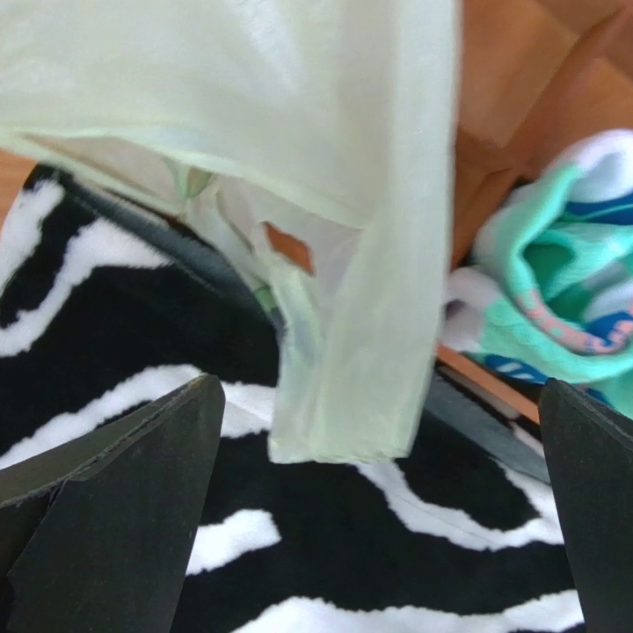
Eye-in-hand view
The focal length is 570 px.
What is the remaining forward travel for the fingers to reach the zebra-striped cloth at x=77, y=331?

0.072 m.

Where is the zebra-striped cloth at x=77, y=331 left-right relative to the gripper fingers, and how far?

0.132 m left.

